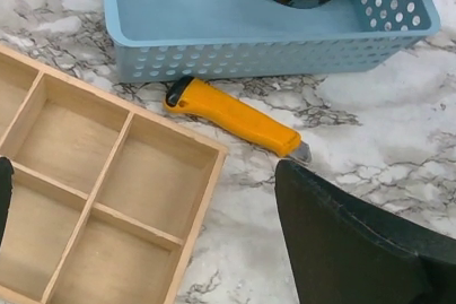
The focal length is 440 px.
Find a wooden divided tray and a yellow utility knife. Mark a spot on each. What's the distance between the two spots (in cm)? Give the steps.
Wooden divided tray: pixel (115, 182), depth: about 36.7 cm
Yellow utility knife: pixel (190, 96), depth: about 38.7 cm
Difference in the image plane: about 9.5 cm
Depth difference = 38.7 - 36.7 = 2.0 cm
Straight-line distance = sqrt(difference in the image plane^2 + depth difference^2) = sqrt(9.5^2 + 2.0^2) = 9.7 cm
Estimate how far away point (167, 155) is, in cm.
38.2
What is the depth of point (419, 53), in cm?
48.3
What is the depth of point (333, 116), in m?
0.432
